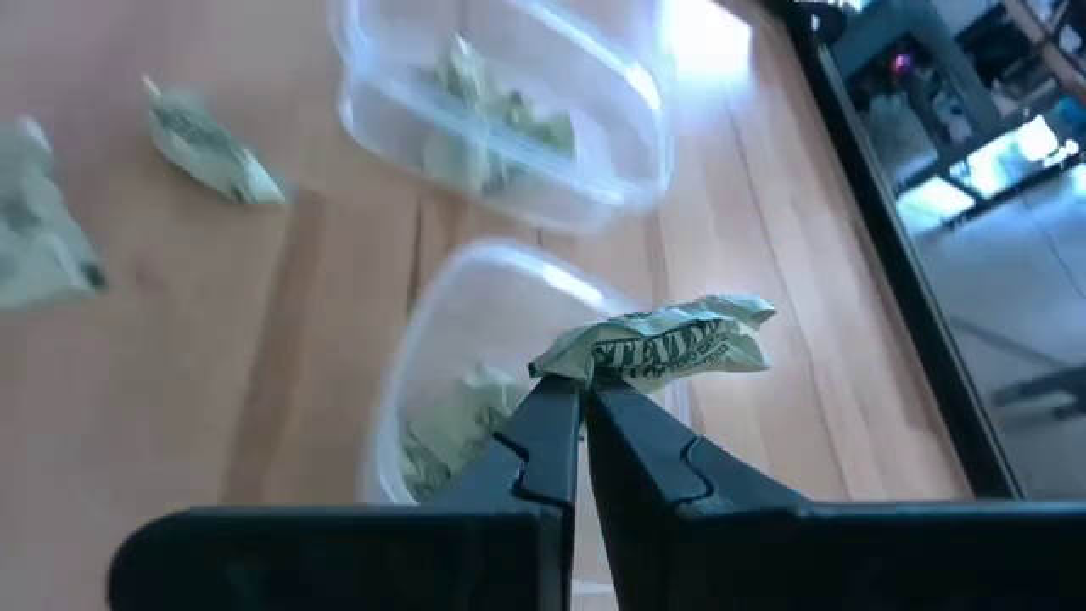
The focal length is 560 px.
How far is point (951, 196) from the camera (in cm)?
318.8
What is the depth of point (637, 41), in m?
0.383
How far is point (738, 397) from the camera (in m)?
0.265
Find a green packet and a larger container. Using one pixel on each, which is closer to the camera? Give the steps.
Green packet: pixel (672, 341), depth ≈ 11.0 cm
Larger container: pixel (570, 70), depth ≈ 27.8 cm
Comparison: 11.0 < 27.8
Closer to the camera: green packet
